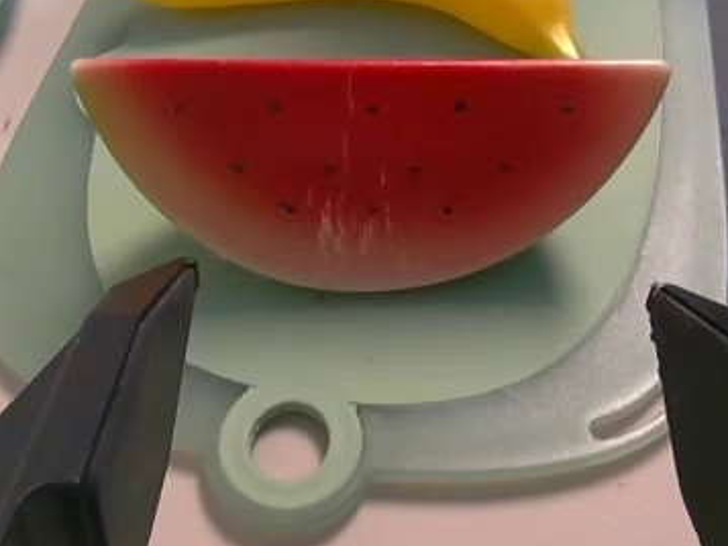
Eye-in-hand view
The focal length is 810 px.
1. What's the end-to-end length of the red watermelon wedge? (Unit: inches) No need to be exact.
roughly 4 in
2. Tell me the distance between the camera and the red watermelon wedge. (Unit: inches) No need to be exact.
roughly 7 in
